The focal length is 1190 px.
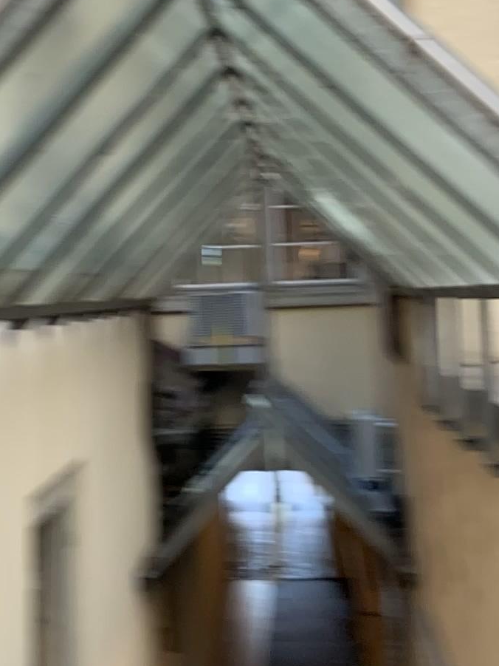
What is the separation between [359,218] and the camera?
3.74m

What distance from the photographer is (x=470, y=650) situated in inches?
172

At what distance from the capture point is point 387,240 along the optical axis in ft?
12.2

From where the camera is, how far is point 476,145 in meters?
2.03

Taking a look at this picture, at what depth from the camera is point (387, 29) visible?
201 cm

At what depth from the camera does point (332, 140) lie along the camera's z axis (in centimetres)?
325

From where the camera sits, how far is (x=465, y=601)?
176 inches
